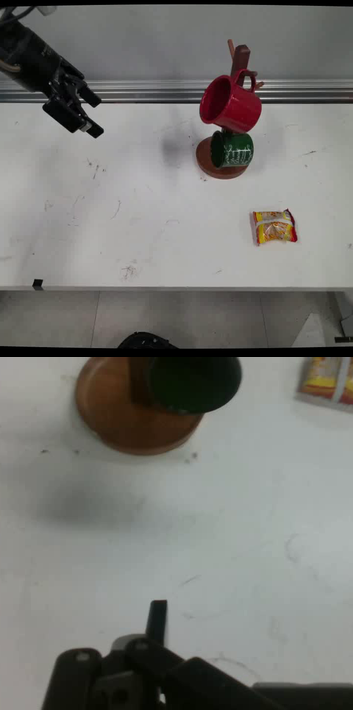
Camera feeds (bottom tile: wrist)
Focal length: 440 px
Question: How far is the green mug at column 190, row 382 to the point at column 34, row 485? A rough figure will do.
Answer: Just about 20 centimetres.

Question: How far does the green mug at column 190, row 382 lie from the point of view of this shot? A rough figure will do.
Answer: It's about 42 centimetres away.

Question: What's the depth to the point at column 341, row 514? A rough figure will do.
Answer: Around 48 centimetres.

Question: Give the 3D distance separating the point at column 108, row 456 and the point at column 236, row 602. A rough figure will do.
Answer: Straight line: 21 centimetres.

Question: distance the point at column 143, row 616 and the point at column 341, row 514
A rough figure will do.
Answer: Roughly 24 centimetres in a straight line.

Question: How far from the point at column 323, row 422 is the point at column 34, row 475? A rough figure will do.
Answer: roughly 33 centimetres

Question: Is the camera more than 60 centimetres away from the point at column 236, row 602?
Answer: No.

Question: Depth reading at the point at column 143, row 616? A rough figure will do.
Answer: The camera is 45 centimetres from the point at column 143, row 616.

